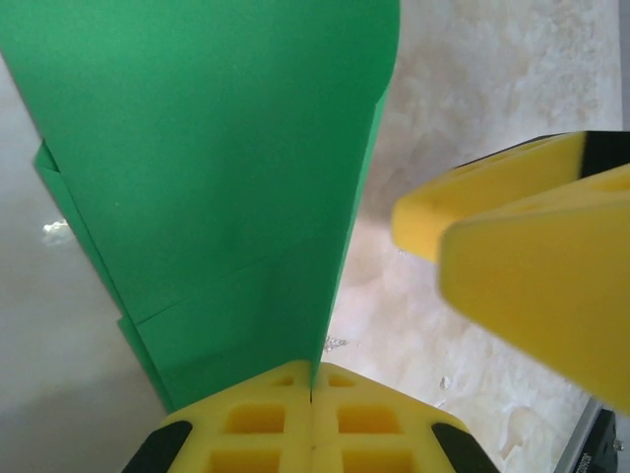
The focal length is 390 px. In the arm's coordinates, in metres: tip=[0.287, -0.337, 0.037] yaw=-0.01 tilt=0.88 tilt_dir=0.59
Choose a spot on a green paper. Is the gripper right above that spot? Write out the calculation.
Green paper: pixel (209, 127)
Where the gripper would land: (262, 362)
Error right in the picture ≈ -0.016 m
Error up in the picture ≈ 0.062 m
Picture right, in the arm's axes = (cos(yaw), sin(yaw)) = (cos(-0.01), sin(-0.01)) = (1.000, -0.010)
Picture up, in the arm's axes = (-sin(yaw), cos(yaw)) = (0.010, 1.000)
Move = error right × picture right + error up × picture up = -0.016 × (1.000, -0.010) + 0.062 × (0.010, 1.000) = (-0.015, 0.062) m
New position = tip + move = (0.287, -0.337) + (-0.015, 0.062) = (0.272, -0.275) m
Distance to move = √((-0.015)² + 0.062²) = 0.064 m
Lined up (within 0.02 m)? 0.064 ≥ 0.02, so no
